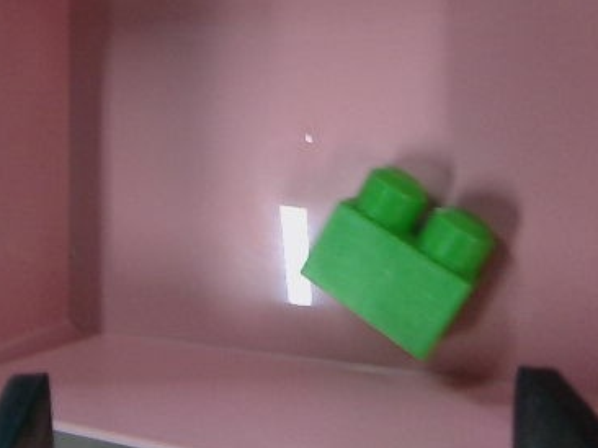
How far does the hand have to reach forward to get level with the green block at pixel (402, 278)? 0.150 m.
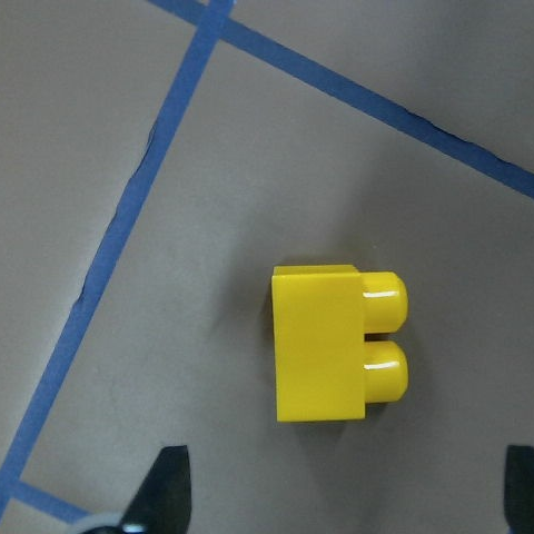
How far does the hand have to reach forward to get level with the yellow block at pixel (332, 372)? 0.053 m.
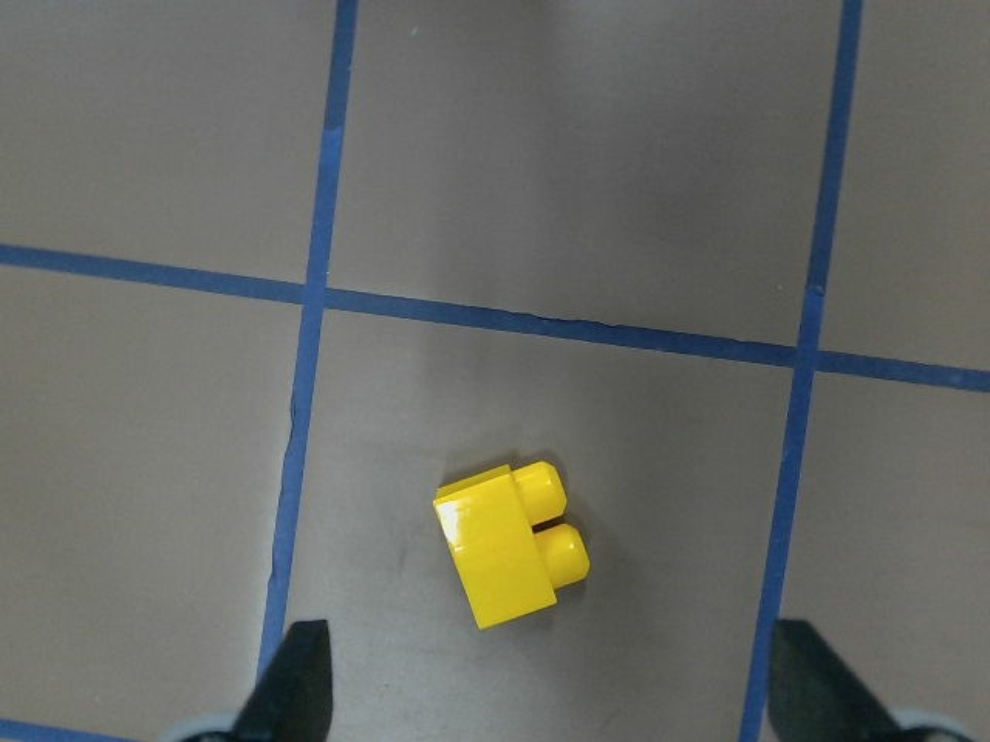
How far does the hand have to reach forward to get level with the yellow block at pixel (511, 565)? 0.154 m.
